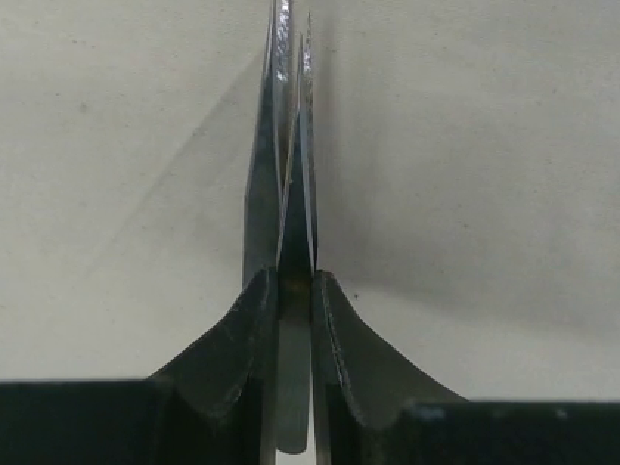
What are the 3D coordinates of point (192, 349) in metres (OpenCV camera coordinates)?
(-0.019, 0.019, 0.094)

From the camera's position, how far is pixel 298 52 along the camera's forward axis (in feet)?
0.423

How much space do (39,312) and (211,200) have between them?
0.266 ft

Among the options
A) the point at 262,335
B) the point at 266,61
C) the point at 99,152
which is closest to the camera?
the point at 262,335

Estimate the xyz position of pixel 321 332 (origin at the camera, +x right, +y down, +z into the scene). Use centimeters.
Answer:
(0.2, 1.8, 10.3)

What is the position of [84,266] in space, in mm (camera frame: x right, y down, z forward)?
(-69, 10, 176)

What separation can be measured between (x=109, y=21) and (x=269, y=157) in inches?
1.91

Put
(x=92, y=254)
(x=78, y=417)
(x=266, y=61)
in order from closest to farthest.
(x=78, y=417) → (x=266, y=61) → (x=92, y=254)

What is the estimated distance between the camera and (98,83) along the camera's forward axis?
14.2 cm

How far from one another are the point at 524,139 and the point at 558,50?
0.068ft

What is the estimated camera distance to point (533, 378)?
17.2cm

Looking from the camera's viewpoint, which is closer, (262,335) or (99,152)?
(262,335)

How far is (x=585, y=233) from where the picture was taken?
14.4 centimetres

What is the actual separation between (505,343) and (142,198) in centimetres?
11.0

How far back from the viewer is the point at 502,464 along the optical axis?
3.2 cm

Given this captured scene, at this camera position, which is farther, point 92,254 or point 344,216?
point 92,254

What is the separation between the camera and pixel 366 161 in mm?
141

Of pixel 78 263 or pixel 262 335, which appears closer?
pixel 262 335

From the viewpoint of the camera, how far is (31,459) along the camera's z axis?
1.25 inches

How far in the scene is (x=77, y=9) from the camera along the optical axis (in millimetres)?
132

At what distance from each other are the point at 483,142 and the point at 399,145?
19mm

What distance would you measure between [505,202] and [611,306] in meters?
0.043

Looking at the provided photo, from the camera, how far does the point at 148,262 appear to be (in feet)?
0.561
